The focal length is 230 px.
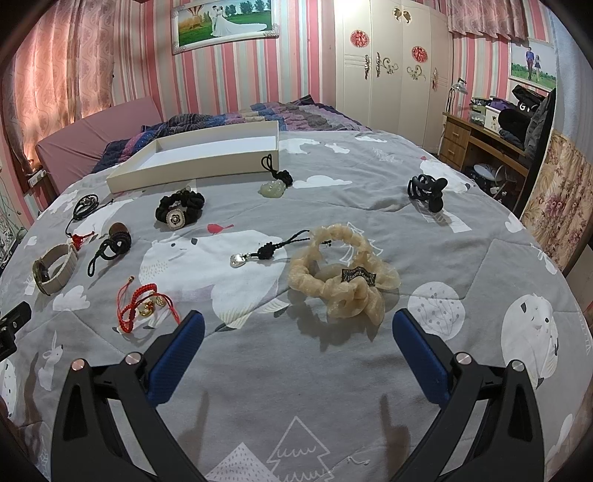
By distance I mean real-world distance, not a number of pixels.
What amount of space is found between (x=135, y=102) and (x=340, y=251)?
116.15 inches

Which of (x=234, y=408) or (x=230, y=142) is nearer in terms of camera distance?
(x=234, y=408)

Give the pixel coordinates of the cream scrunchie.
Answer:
(343, 276)

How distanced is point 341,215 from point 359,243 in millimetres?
80

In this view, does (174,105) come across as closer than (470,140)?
No

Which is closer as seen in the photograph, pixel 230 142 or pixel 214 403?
pixel 214 403

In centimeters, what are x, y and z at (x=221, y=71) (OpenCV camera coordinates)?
(-93.5, -213.5, 212.5)

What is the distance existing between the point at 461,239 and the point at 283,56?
299.8cm

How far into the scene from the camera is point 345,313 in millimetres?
144

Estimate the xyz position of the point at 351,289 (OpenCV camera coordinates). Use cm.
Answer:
(3.5, 2.9, 14.4)

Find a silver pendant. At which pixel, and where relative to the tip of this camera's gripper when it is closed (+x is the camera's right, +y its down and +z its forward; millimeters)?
[239, 260], offset (-52, -22, 67)

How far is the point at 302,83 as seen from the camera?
237.8 cm

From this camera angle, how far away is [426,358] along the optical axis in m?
0.070

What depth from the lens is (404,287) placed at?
172mm

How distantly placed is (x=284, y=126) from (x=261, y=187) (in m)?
1.300

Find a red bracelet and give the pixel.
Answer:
(140, 297)

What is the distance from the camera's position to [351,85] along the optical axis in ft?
6.395

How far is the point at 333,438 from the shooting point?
0.091 m

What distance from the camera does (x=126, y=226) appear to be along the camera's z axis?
24.1 cm

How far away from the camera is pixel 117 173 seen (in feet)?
1.083
